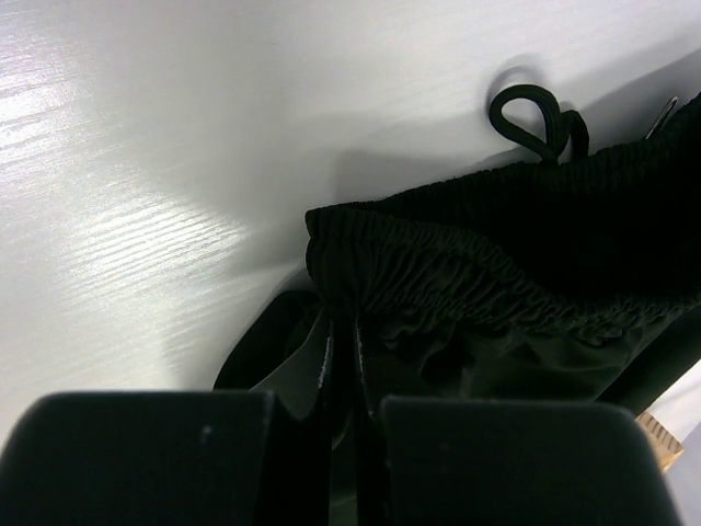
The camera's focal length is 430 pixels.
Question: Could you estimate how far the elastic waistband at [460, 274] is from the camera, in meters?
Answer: 0.158 meters.

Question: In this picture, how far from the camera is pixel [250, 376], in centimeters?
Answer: 17.2 centimeters.

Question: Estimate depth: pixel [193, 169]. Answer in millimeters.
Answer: 126 millimeters.

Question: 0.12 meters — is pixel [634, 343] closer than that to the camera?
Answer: No.

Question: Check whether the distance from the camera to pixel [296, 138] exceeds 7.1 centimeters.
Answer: Yes.

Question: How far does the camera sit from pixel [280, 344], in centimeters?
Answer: 16.8 centimeters.

